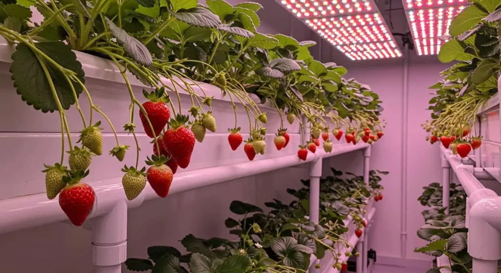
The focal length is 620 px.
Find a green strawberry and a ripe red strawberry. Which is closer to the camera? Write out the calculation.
Green strawberry: at (55, 179), depth ≈ 55.9 cm
Ripe red strawberry: at (179, 141), depth ≈ 65.1 cm
Compare the depths: 55.9 < 65.1
Answer: green strawberry
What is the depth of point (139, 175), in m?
0.62
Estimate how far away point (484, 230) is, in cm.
83.9
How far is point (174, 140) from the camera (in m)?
0.65
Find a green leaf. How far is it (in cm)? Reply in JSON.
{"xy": [38, 79], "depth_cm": 59.9}
